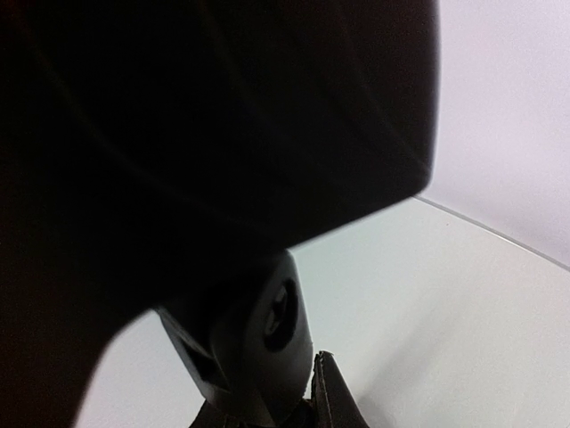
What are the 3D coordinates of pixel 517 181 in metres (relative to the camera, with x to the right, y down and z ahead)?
(0.301, -0.042, 0.303)

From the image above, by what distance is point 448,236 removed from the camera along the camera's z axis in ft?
1.109

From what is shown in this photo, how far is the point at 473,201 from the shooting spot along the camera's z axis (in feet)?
1.215

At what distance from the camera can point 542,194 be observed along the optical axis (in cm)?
28.1

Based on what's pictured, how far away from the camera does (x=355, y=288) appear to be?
11.72 inches

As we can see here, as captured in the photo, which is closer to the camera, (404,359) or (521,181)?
(404,359)

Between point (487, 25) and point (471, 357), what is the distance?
1.134 feet

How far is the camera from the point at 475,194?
1.191ft

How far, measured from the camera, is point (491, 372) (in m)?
0.195

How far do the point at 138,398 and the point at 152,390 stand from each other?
0.015 meters

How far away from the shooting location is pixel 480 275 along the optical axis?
28.2 cm

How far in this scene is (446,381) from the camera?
0.658 ft

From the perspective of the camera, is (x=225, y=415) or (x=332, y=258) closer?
(x=225, y=415)

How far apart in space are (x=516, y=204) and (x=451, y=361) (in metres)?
0.237

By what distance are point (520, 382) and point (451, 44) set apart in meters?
0.369

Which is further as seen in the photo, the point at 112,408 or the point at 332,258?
the point at 332,258

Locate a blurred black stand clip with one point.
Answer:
(178,134)

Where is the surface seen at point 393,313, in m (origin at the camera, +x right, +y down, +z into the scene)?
(0.108, 0.093, 0.266)
